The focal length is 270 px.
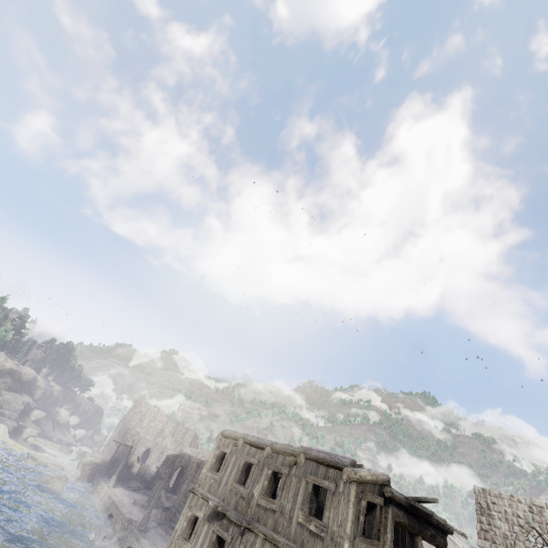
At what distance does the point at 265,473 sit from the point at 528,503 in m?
18.2

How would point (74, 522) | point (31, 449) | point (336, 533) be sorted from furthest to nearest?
point (31, 449) → point (74, 522) → point (336, 533)

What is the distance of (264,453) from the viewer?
1266cm

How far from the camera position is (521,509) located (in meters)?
17.4

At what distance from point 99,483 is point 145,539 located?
1812cm

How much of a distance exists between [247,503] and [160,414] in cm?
6740

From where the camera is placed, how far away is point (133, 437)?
5119 centimetres

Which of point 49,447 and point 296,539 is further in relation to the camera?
point 49,447

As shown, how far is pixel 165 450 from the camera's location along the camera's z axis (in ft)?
216

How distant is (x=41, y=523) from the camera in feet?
79.2

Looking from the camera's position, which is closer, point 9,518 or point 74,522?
point 9,518

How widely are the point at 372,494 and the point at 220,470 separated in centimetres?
783

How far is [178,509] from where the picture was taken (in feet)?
102

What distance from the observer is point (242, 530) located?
35.7 feet

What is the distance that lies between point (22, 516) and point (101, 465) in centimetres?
2616

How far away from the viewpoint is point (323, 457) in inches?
412

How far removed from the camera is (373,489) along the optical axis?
9898 millimetres

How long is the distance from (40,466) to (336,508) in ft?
171

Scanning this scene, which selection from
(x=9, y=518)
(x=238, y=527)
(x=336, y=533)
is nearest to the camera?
(x=336, y=533)

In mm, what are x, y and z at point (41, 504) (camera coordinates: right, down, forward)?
(-23703, 23529, 27938)

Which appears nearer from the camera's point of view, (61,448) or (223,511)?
(223,511)

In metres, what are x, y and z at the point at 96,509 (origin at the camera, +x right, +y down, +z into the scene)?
(-20.68, 27.36, 31.89)

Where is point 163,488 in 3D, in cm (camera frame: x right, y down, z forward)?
(-1472, 2869, 3666)
